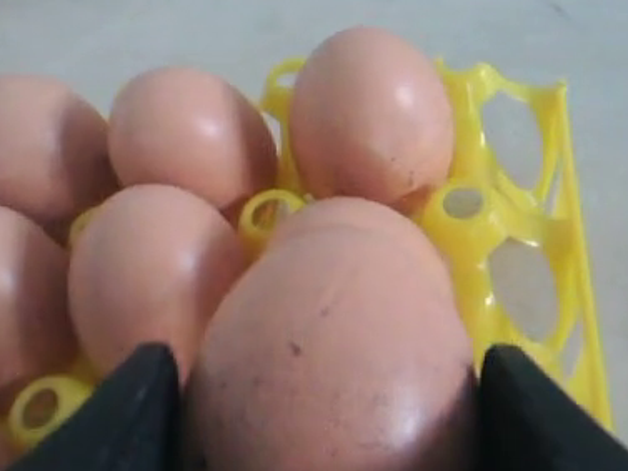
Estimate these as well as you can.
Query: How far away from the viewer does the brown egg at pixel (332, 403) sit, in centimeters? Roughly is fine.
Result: 10 cm
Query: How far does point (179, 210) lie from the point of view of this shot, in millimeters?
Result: 184 mm
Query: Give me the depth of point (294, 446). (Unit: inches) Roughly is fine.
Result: 4 in
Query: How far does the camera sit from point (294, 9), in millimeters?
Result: 325 mm
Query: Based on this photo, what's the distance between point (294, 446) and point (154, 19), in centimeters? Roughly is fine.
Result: 28 cm
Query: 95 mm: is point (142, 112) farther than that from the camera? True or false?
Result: true
